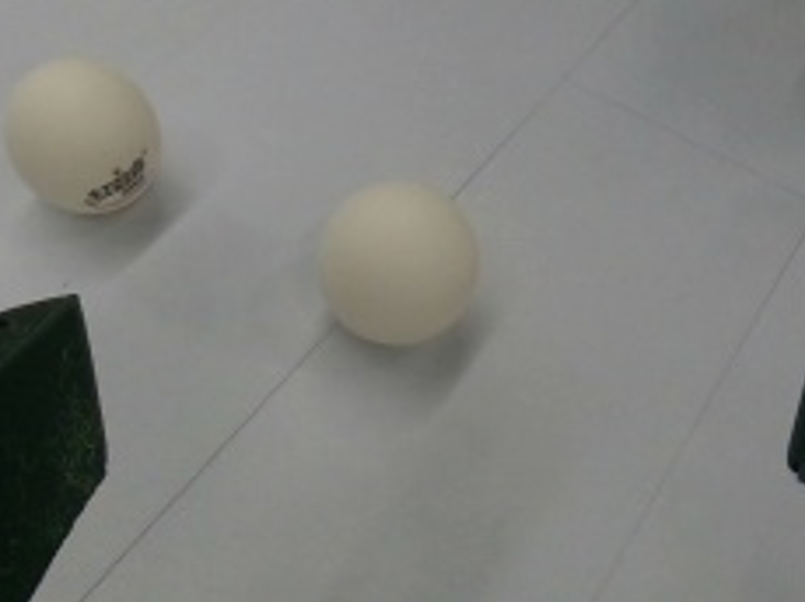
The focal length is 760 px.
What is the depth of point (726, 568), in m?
0.17
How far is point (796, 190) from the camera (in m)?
0.24
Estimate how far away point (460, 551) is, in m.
0.17
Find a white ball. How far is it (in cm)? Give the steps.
Position in the image: (82, 117)
Endpoints: (8, 136), (159, 136)
Size in pixels = 159 − 8 = 151 px
Real size ≈ 3.7 cm
Distance = focal length × real size / size in pixels = 760 × 3.7 / 151 = 18.6 cm
